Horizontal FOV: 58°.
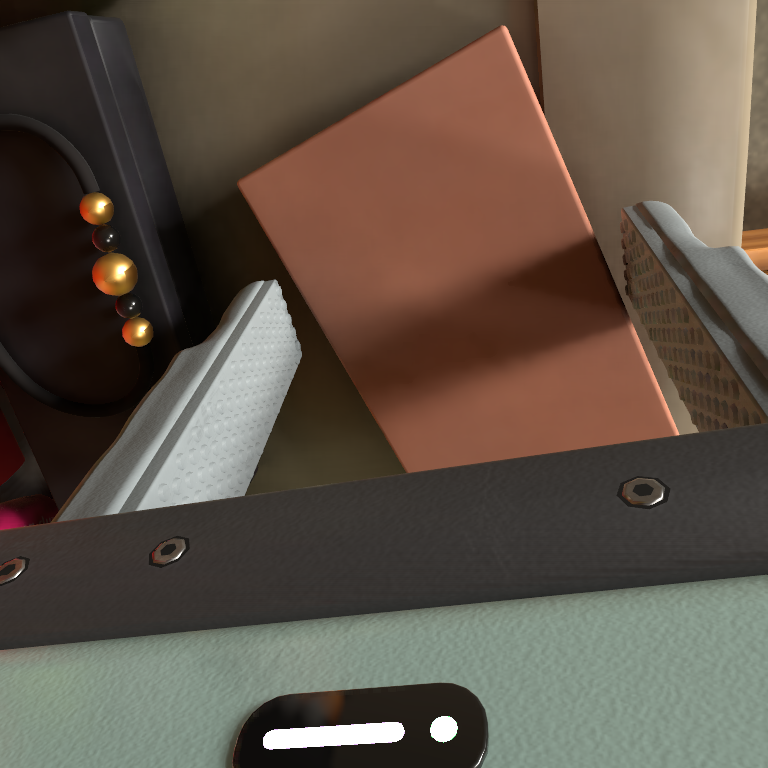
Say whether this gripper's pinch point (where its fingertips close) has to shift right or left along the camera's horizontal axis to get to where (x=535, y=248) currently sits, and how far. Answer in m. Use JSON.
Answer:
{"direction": "right", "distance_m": 0.020}

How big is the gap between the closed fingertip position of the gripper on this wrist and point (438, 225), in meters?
0.019

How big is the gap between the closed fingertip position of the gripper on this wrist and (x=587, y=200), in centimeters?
4.5

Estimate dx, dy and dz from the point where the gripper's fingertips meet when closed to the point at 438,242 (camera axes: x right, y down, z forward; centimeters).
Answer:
(-0.4, -0.9, -1.1)

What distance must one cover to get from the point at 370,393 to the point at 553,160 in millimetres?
77

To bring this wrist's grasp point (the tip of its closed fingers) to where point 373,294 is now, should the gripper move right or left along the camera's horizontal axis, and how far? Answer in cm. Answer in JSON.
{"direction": "left", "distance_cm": 2.0}

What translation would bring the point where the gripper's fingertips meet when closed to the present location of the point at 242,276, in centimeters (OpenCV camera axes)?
(-6.1, -0.8, 3.2)

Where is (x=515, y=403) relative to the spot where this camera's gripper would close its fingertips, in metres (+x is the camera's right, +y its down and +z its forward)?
(0.018, 0.031, 0.004)

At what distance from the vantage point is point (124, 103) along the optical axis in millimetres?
184

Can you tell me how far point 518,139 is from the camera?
158 millimetres

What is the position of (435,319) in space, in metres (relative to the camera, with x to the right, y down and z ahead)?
(0.013, -0.017, 0.181)

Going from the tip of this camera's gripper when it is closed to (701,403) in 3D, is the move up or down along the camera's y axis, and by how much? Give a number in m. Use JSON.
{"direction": "down", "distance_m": 0.029}

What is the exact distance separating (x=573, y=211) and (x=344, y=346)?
68 mm

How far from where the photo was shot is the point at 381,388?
7.58 inches

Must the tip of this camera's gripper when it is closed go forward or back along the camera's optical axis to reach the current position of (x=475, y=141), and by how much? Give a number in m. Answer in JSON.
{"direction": "back", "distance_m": 0.023}

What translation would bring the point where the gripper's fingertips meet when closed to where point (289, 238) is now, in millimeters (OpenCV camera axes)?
(-42, -12, -5)

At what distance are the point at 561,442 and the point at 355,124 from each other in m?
0.099

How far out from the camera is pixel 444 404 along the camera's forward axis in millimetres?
191

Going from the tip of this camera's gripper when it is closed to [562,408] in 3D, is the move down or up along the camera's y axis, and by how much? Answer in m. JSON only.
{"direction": "down", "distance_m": 0.032}

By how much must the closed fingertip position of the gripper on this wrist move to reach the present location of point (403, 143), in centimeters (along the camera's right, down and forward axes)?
(-1.3, -3.1, -2.0)
